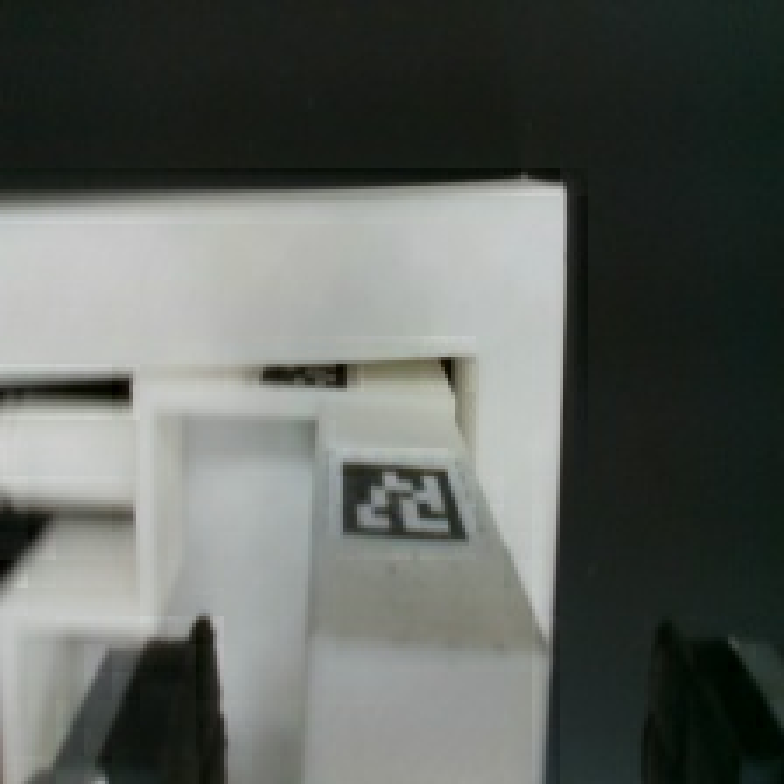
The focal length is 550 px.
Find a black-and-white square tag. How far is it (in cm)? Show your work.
Pixel: (397, 502)
Edge pixels: (346, 498), (457, 505)
Size in pixels = sqrt((457 - 346)^2 + (505 - 498)^2) = 111 px
Real size ≈ 1.9 cm
Depth = focal length * real size / size in pixels = 550 * 1.9 / 111 = 9.4 cm
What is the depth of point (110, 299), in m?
0.113
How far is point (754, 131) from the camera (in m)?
0.153
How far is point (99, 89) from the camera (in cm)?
13.4
